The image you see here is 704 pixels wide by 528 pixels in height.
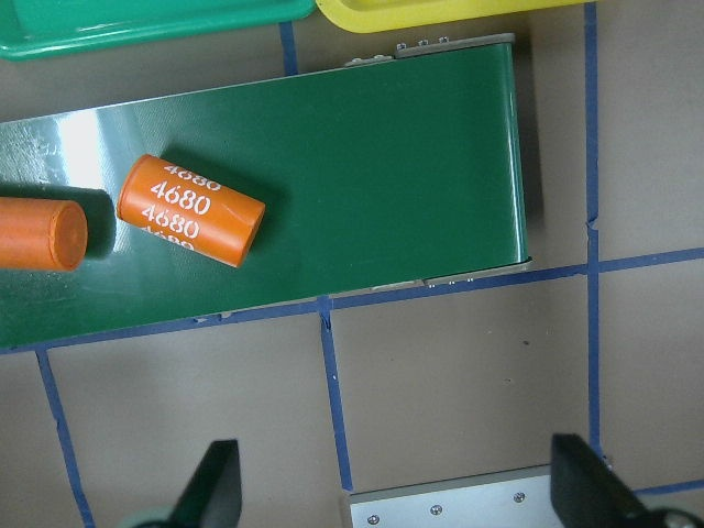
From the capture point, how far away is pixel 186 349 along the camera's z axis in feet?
1.450

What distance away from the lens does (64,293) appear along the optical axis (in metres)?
0.356

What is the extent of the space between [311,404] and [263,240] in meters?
0.180

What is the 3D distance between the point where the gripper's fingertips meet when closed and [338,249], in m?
0.210

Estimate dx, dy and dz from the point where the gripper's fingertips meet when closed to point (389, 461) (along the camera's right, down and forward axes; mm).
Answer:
(22, 128, 320)

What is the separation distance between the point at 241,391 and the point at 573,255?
0.314 m

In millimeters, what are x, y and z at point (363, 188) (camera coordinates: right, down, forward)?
(6, -52, 349)

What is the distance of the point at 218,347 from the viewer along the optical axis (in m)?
0.443

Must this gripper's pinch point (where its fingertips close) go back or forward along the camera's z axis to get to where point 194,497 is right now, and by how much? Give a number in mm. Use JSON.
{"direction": "back", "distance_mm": 46}

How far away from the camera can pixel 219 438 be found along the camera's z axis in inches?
18.27

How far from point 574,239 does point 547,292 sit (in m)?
0.051

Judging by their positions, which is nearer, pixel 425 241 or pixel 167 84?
pixel 425 241

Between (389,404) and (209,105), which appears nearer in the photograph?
(209,105)

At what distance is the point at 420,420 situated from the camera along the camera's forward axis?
0.472 m

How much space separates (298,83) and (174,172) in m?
0.099

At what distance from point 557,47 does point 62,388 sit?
0.501m

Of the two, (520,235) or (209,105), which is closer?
(209,105)

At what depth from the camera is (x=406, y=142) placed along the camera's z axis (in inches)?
13.54

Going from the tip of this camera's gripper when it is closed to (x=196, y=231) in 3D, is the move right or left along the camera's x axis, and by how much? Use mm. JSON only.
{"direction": "left", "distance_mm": 112}

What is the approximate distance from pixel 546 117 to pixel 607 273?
0.148m

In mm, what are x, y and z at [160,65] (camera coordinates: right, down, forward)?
(-148, -151, 389)

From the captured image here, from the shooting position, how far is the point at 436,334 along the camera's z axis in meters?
0.452

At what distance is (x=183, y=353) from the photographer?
44.3 centimetres

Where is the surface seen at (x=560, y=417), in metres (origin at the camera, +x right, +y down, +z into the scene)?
(0.193, 0.144, 0.479)

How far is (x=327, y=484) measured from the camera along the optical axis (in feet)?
1.581

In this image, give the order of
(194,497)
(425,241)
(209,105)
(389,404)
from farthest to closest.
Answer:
(389,404)
(425,241)
(209,105)
(194,497)

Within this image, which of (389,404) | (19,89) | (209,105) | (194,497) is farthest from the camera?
(389,404)
